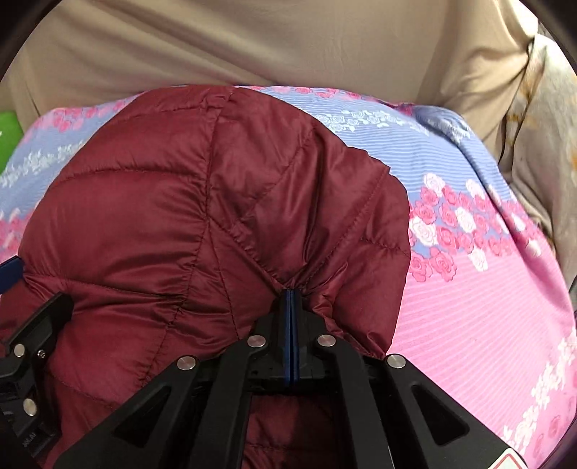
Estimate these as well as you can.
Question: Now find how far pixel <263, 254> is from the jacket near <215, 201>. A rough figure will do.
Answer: around 42 mm

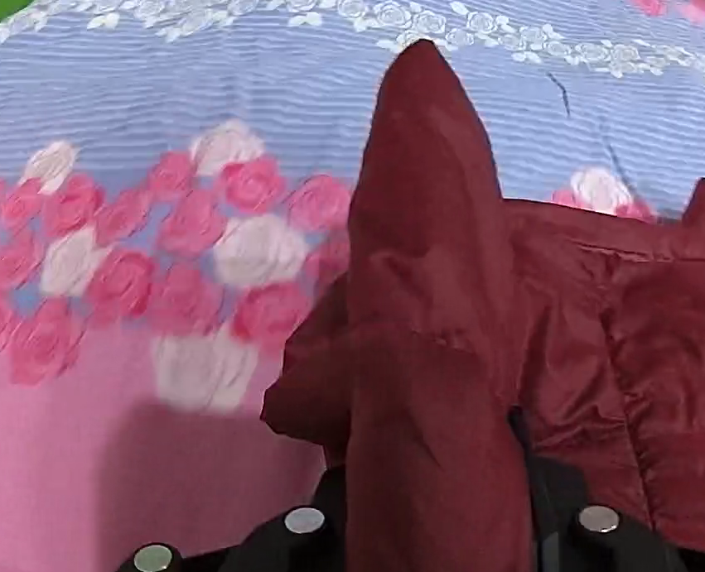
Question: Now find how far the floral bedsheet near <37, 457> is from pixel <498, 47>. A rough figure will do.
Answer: around 323 mm

